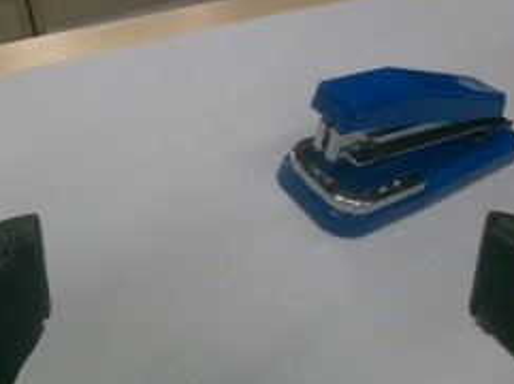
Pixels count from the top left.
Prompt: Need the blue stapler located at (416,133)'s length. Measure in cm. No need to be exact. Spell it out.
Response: eleven centimetres

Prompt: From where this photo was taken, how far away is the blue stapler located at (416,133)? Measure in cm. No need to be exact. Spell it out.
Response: twenty-two centimetres

